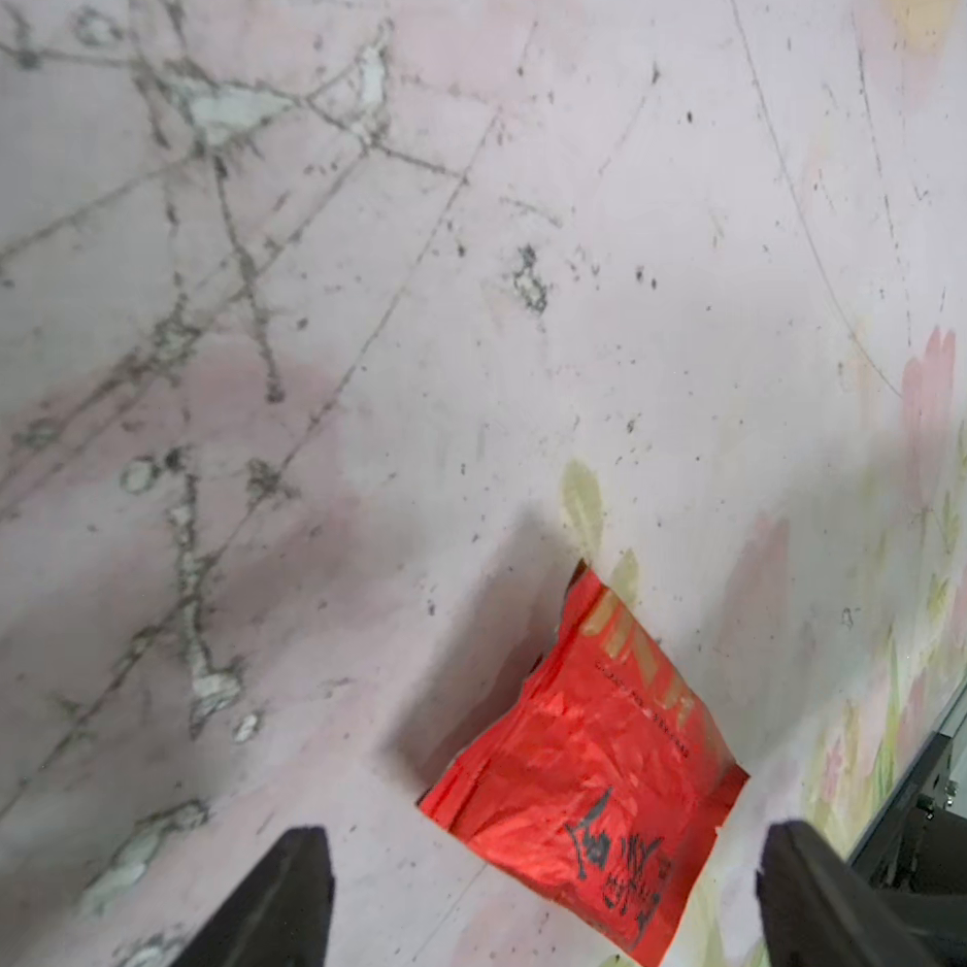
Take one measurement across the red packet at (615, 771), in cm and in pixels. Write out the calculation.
True size ≈ 5.3 cm
Edges: (535, 890), (680, 676)
Size in pixels = √((680 − 535)² + (890 − 676)²) = 258 px
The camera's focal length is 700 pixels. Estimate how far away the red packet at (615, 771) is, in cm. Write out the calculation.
Distance = focal length × true size ÷ size in pixels = 700 × 5.3 ÷ 258 = 14.4 cm
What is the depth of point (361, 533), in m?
0.119
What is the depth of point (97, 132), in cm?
8.4
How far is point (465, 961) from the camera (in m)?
0.153
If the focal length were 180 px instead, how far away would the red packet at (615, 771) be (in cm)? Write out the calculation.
Distance = focal length × true size ÷ size in pixels = 180 × 5.3 ÷ 258 = 3.7 cm
